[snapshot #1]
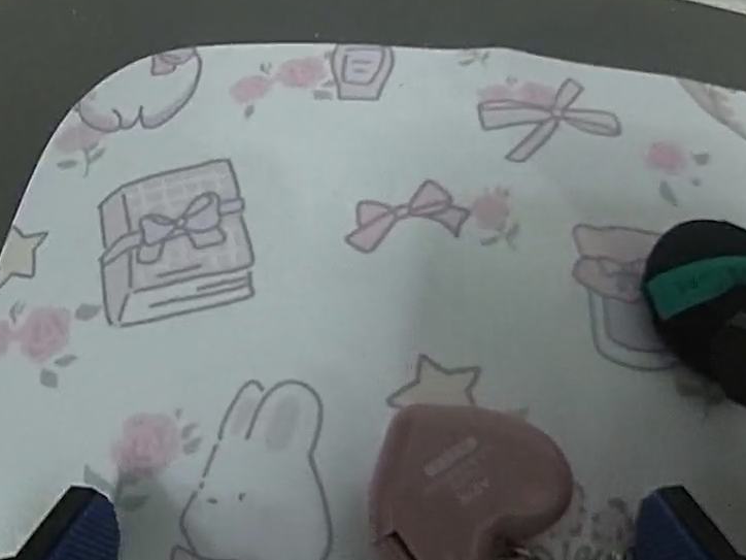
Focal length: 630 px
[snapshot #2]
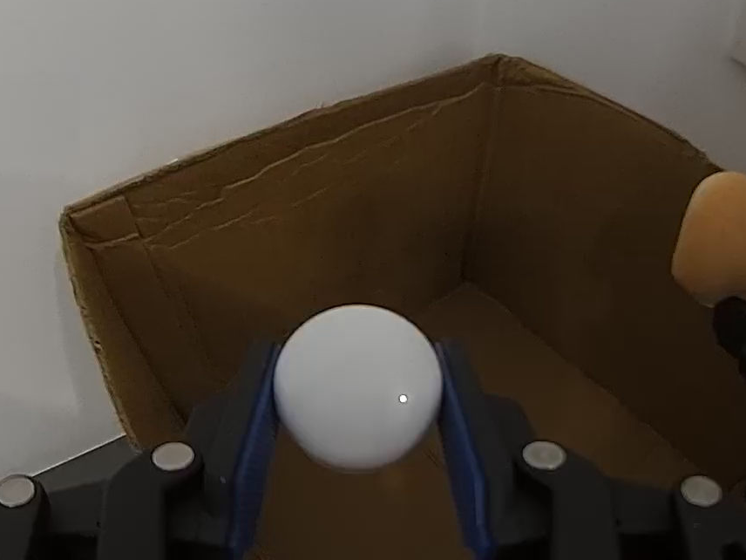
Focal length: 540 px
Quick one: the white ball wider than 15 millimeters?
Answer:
Yes.
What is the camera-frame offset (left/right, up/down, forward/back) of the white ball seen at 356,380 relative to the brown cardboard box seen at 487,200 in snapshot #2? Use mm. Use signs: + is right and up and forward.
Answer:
[-95, -42, -288]
